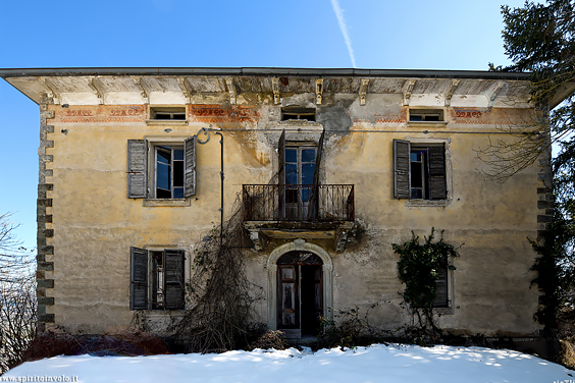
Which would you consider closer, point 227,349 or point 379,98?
point 227,349

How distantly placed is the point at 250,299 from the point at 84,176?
5234mm

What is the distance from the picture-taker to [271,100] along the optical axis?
383 inches

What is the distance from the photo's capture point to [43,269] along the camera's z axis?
912 cm

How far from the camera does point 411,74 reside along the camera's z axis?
9097 mm

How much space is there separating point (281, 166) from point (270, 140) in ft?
3.41

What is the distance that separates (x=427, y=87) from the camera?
9.52 meters

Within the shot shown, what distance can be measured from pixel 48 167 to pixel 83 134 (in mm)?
1186

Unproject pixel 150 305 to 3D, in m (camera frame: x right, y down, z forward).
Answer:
(-3.36, 2.79, 9.07)

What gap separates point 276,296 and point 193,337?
2.16 meters

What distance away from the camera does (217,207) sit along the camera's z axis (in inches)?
365

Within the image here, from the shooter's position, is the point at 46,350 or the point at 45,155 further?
the point at 45,155

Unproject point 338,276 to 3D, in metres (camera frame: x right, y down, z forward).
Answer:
(1.28, 2.11, 9.09)

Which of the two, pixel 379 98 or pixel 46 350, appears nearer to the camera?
pixel 46 350

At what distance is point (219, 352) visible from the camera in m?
7.71

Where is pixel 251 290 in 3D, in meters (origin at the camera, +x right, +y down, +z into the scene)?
(-0.88, 2.44, 9.01)

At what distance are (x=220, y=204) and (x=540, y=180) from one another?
8.31 m

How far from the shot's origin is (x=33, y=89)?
378 inches

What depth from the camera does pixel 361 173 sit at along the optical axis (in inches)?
370

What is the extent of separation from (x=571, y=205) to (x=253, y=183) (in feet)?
25.9

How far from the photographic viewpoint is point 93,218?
928cm
